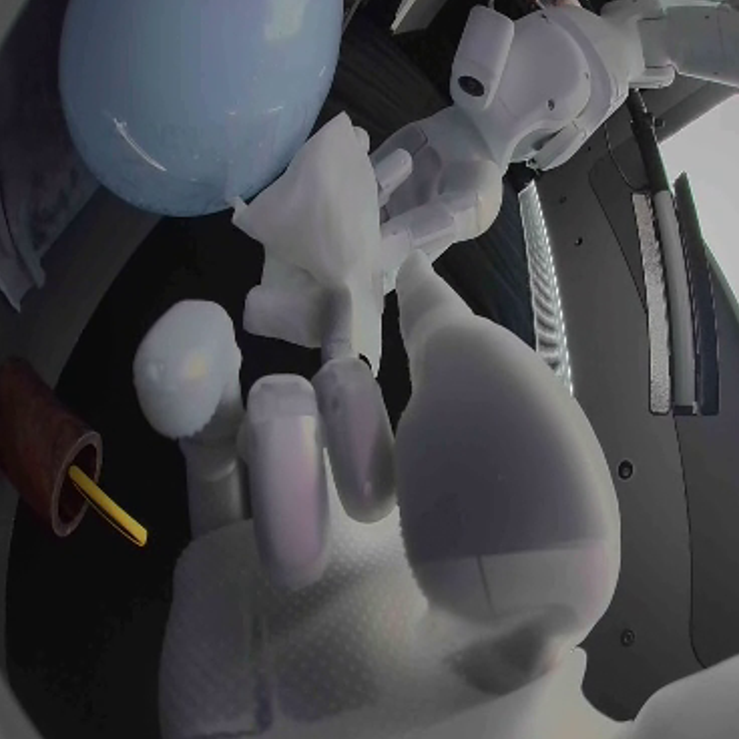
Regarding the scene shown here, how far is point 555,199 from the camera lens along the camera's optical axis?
1916 millimetres

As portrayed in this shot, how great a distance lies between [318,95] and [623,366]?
5.593ft

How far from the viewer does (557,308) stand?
1.593 metres

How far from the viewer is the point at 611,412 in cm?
107.3

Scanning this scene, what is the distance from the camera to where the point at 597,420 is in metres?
1.134

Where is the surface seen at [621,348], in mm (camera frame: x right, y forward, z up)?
(1412, 1106, 88)

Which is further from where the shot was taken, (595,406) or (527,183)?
(527,183)

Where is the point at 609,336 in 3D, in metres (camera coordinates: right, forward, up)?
(1.406, 1.194, 0.150)

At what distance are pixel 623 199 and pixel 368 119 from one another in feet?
6.125

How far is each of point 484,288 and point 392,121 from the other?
932 millimetres

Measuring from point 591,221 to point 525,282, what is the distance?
693 millimetres

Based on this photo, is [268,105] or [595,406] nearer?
[268,105]

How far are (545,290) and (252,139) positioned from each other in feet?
7.059

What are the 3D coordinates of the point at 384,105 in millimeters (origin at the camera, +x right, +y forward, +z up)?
(63, 1292, 1238)

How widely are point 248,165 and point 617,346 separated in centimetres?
178.4

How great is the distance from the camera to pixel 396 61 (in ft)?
5.183

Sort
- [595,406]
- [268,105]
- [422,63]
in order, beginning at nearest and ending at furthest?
1. [268,105]
2. [595,406]
3. [422,63]

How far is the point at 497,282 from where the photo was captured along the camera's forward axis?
147.4cm

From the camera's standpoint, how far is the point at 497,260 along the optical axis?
155.3 cm

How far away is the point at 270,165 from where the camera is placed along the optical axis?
13.4cm

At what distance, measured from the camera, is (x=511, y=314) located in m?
1.496

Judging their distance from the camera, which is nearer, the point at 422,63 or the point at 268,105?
the point at 268,105

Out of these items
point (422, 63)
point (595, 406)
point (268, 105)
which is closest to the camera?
point (268, 105)
